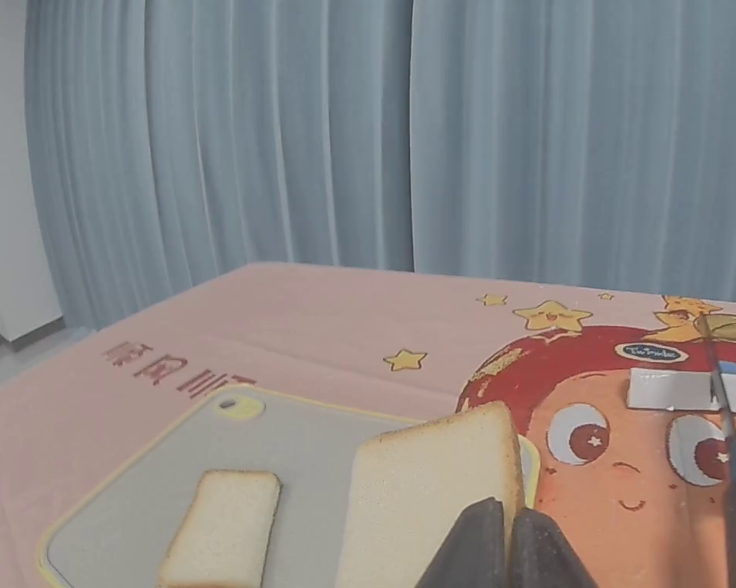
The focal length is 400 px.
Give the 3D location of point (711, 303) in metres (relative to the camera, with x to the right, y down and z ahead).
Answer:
(0.398, 0.010, 0.353)

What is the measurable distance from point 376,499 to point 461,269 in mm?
1006

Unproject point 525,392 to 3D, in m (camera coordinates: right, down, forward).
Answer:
(0.112, 0.074, 0.273)

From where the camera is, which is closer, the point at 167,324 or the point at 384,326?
the point at 384,326

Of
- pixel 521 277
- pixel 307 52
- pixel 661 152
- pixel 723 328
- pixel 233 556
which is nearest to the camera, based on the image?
pixel 233 556

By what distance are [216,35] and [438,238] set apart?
1.09 metres

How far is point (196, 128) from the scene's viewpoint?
4.737 ft

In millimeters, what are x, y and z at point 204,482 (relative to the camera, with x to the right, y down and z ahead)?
(-98, 104, 222)

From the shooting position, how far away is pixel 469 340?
36.4 cm

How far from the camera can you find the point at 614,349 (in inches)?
11.94

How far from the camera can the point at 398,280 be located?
55.5cm

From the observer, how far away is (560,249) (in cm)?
90.5

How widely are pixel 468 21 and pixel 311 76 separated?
1.574ft

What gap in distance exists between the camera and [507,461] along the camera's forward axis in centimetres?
9.1

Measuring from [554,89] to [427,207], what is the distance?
43.3 cm

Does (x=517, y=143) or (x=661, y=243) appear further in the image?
(x=517, y=143)

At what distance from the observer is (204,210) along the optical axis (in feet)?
5.15

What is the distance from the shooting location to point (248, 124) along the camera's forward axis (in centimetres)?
133.0

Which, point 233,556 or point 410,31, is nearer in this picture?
point 233,556

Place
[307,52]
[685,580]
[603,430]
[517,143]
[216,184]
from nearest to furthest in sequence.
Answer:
1. [685,580]
2. [603,430]
3. [517,143]
4. [307,52]
5. [216,184]

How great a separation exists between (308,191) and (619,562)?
125.8 centimetres

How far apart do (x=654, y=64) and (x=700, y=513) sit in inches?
36.00

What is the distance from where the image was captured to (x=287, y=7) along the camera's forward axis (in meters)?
1.10
